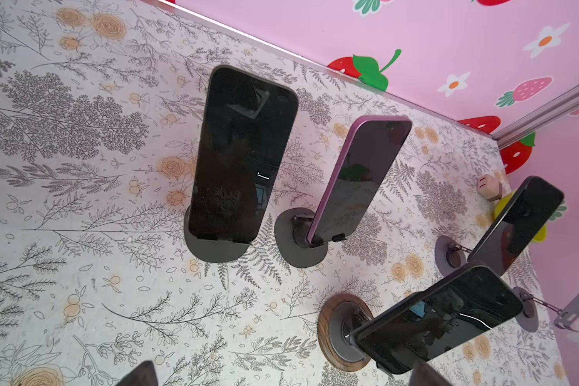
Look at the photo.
- Is the pixel column number of the black phone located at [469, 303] lower than that of the image's centre column?
- No
- With the least rotation, the arm should get the black phone off the edge of the image. Should the camera yaw right or left?
- Left
